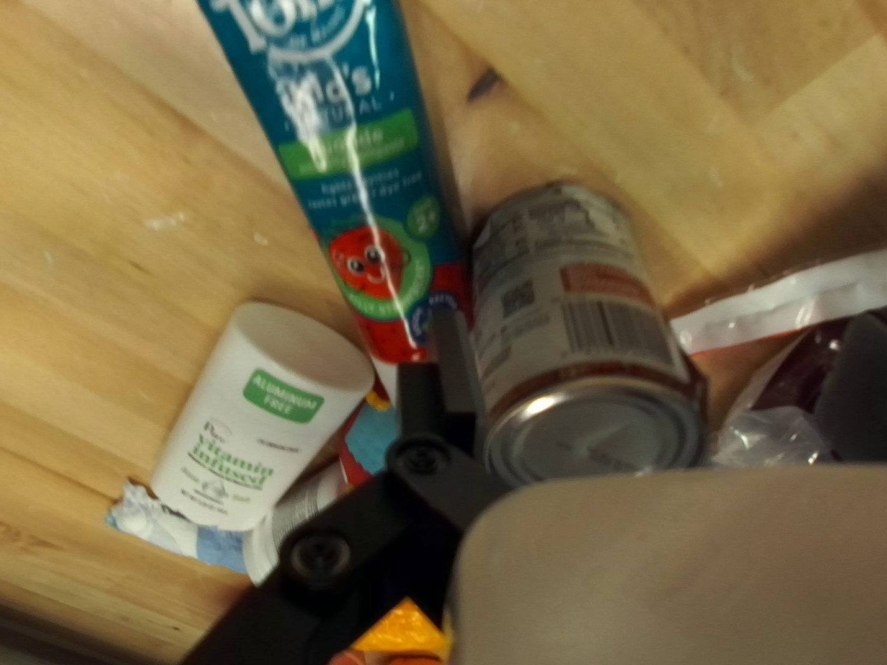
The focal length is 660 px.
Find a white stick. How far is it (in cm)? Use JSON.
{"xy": [262, 423], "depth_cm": 24.0}
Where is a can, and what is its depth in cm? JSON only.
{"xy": [583, 286], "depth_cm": 16.8}
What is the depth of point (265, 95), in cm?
16.8
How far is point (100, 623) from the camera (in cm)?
44.5
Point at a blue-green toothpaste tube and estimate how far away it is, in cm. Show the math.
Position in the image: (348, 157)
Opposite edges: (292, 186), (426, 119)
Span in the image = √((426 - 292)² + (186 - 119)²) = 150 px
Actual span ≈ 4.0 cm
Depth = focal length · actual span / span in the image = 660 · 4.0 / 150 = 17.6 cm
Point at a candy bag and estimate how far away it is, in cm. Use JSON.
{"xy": [833, 290], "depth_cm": 19.4}
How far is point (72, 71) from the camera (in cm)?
19.0
